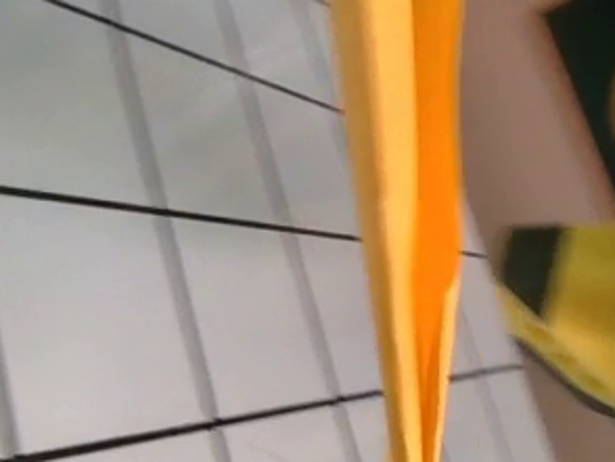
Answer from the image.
closest to cam between the paper located at <381, 153> and the surface at <521, 90>?
A: the surface at <521, 90> B: the paper located at <381, 153>
B
I want to know how far the surface at <509, 429> is from the paper located at <381, 153>.
A: 0.585 m B: 0.322 m C: 1.063 m
A
How much is the distance from the surface at <208, 13> to the surface at <521, 90>?
A: 0.218 m B: 0.407 m
B
What's the camera's distance to the surface at <574, 364>?
A: 0.223 m B: 0.137 m C: 0.085 m D: 0.362 m
A
What's the range from the camera to the surface at <164, 26>?
A: 0.243 m B: 0.453 m
B
Could you estimate how far the surface at <226, 450> is from the camera?
A: 0.689 m B: 0.364 m
B
Could you estimate how much farther the surface at <509, 429> is from the camera than the surface at <574, 348>?
A: 0.276 m B: 0.400 m
B
the depth at the surface at <208, 13>?
A: 0.495 m B: 1.061 m
A
